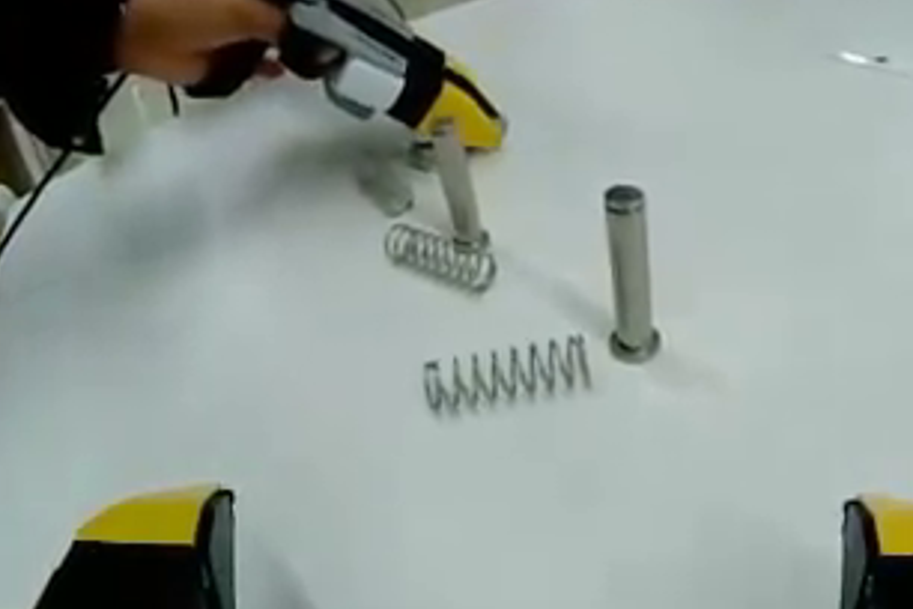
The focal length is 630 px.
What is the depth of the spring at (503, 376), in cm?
20.7
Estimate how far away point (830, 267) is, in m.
0.22
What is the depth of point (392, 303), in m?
0.25
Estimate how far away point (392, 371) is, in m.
0.21
